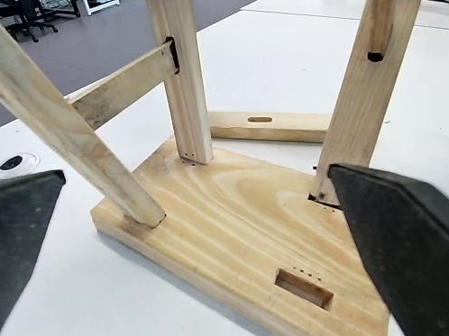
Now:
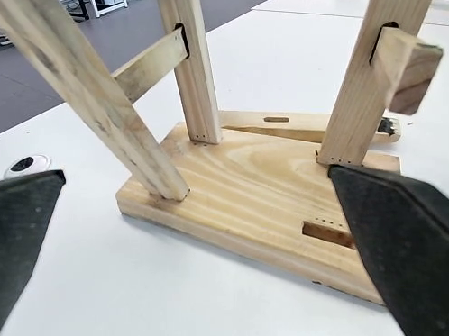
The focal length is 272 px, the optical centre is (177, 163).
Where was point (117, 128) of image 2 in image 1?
moved
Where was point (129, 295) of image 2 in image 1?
[116, 292]
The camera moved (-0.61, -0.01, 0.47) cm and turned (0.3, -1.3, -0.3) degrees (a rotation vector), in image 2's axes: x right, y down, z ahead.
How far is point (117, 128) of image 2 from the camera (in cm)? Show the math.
In image 1: it moved, so can't triangulate
Depth ≈ 16.6 cm
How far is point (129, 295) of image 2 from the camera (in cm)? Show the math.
In image 1: (116, 292)
Lens distortion: small
Corrected for the turn = (116, 292) rotated by (-0.3, 1.3, 0.3) degrees = (122, 293)
Disparity in x = 122 − 129 = -7 px, too small to triangulate
Depth ≈ 20.3 cm
